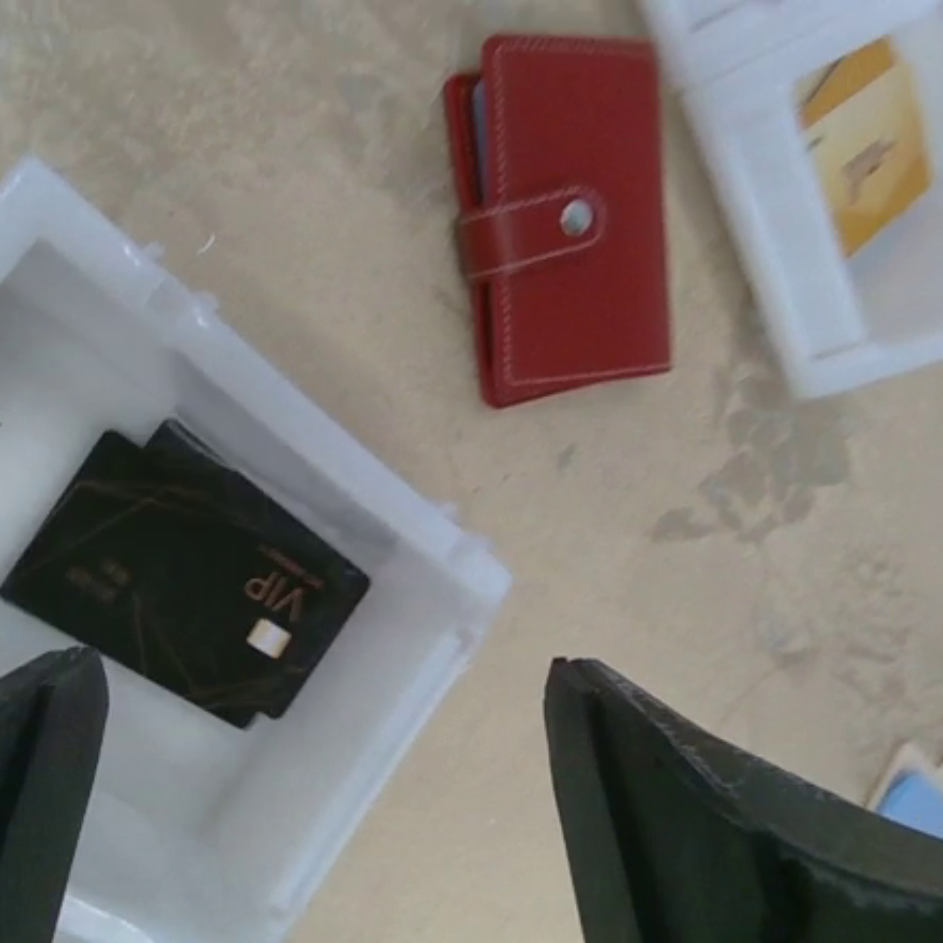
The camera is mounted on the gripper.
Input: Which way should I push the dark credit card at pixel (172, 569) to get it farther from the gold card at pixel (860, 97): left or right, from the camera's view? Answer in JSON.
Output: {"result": "left"}
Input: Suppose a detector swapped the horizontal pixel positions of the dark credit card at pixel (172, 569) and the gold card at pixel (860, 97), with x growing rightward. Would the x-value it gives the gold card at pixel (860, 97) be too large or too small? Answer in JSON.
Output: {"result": "too small"}
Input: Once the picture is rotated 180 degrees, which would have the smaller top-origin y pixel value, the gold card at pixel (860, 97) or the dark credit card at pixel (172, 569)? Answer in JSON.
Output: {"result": "the dark credit card"}
